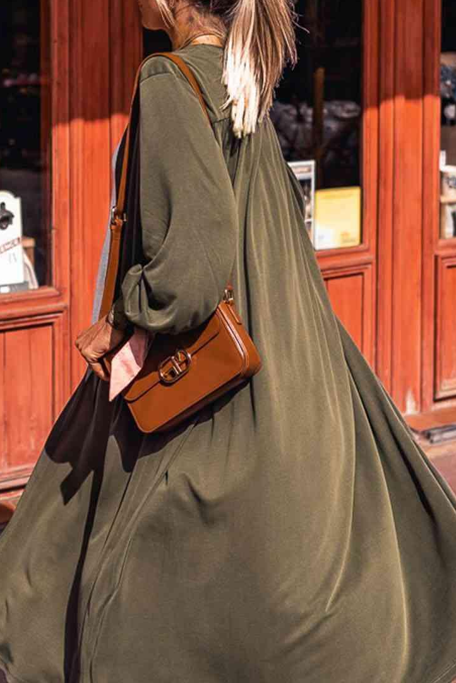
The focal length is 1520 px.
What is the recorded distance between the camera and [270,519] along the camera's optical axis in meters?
3.14

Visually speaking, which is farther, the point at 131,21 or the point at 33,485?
the point at 131,21

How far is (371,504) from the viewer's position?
332cm

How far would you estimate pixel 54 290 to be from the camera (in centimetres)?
567

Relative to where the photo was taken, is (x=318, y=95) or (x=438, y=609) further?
(x=318, y=95)

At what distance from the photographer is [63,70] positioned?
5552 mm

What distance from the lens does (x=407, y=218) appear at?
6572 mm

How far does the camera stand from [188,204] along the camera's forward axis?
3.01 m

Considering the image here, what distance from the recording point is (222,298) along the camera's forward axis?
3110 mm

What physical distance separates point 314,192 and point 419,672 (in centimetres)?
340

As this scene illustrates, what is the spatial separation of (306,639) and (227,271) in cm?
77

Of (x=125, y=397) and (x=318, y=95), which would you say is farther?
(x=318, y=95)

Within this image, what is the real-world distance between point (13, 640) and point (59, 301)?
95.6 inches

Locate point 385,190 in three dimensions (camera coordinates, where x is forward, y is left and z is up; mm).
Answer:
(6504, -672, 642)

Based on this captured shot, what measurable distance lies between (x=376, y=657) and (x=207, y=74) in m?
1.27

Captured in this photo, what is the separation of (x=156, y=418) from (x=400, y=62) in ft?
11.9

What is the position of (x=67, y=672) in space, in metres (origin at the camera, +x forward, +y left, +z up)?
(3.27, 0.35, -0.72)

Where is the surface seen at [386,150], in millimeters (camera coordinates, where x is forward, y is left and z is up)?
(6480, -672, 811)

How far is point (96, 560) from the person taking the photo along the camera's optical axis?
3.20m

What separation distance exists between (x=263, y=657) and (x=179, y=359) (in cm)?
64

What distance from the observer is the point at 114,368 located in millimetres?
3219
